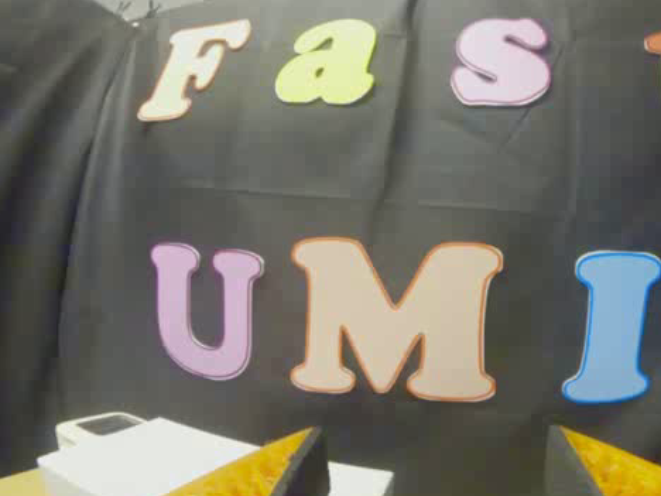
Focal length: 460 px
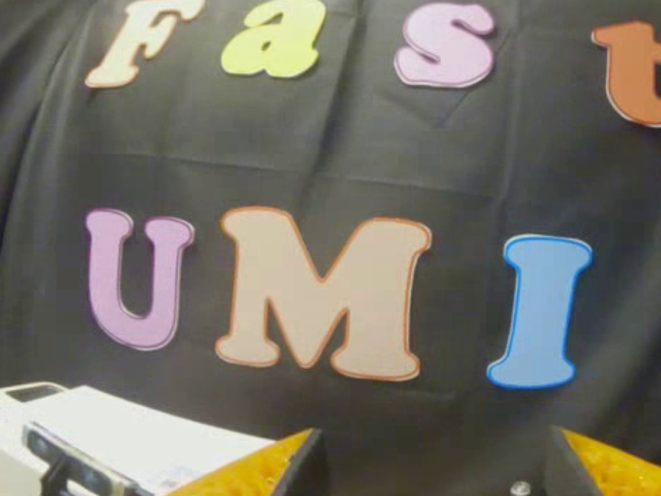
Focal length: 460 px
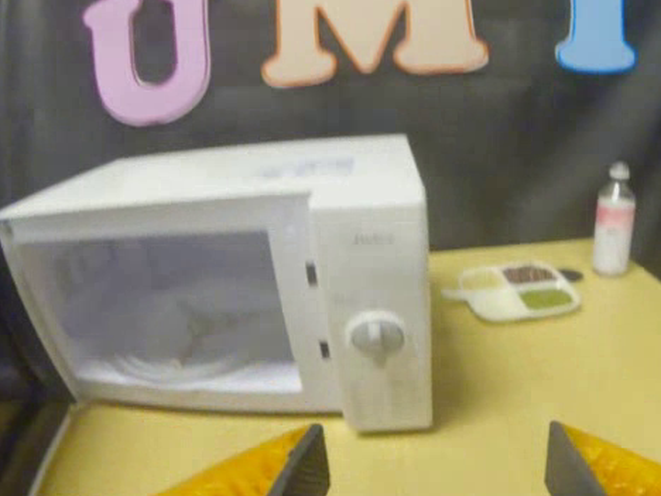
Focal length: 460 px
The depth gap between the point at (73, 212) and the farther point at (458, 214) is 40.2 cm.
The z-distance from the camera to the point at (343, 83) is 69.1 cm.
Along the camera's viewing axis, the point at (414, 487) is 32.6 cm out.
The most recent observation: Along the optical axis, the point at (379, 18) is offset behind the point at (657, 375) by 25.4 cm.
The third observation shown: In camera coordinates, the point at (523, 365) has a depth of 45.8 cm.
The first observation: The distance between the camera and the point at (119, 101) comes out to 111.0 cm.
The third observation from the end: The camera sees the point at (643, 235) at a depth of 64.0 cm.
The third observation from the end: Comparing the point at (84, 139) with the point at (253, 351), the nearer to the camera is the point at (253, 351).
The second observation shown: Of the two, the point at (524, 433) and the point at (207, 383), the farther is the point at (207, 383).
